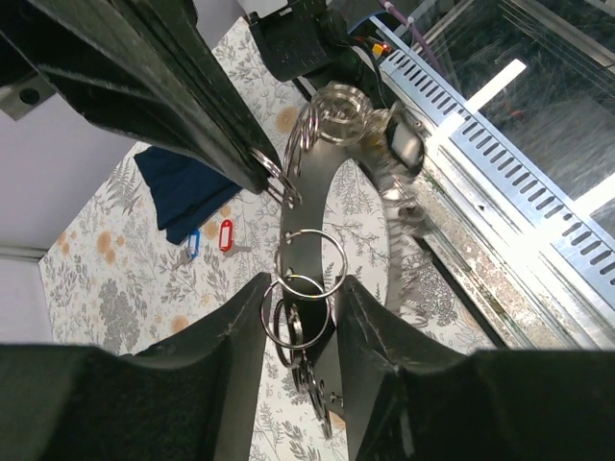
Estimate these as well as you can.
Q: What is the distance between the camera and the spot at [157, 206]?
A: around 616 mm
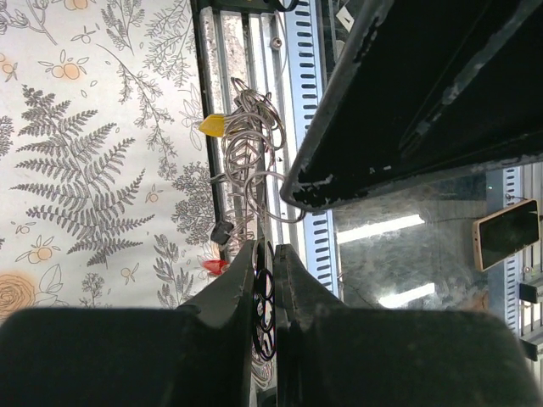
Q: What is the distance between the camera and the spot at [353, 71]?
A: around 73 mm
